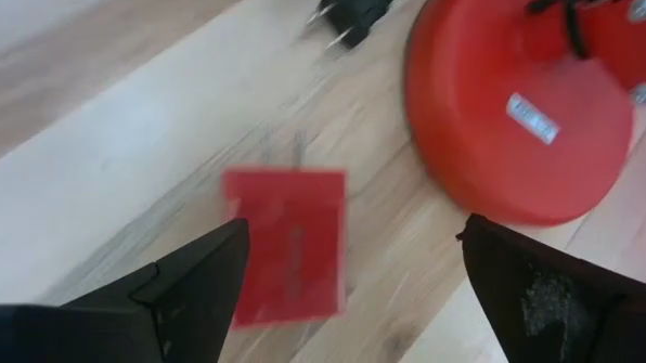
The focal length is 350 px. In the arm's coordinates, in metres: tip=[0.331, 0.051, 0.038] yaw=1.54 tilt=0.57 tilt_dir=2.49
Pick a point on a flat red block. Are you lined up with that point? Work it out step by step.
Flat red block: pixel (286, 243)
Spot straight below the gripper: (315, 226)
Offset right in the picture: about -0.012 m
Offset up in the picture: about -0.006 m
Picture right, in the arm's axes = (cos(yaw), sin(yaw)) = (cos(1.54), sin(1.54)) = (0.031, 1.000)
Picture up, in the arm's axes = (-sin(yaw), cos(yaw)) = (-1.000, 0.031)
Move = offset right * picture right + offset up * picture up = -0.012 * (0.031, 1.000) + (-0.006) * (-1.000, 0.031) = (0.006, -0.012) m
Target = tip + move = (0.331, 0.051) + (0.006, -0.012) = (0.337, 0.039) m
Distance to move = sqrt(0.006^2 + (-0.012)^2) = 0.013 m
Lined up (within 0.02 m)? 0.013 < 0.02, so yes
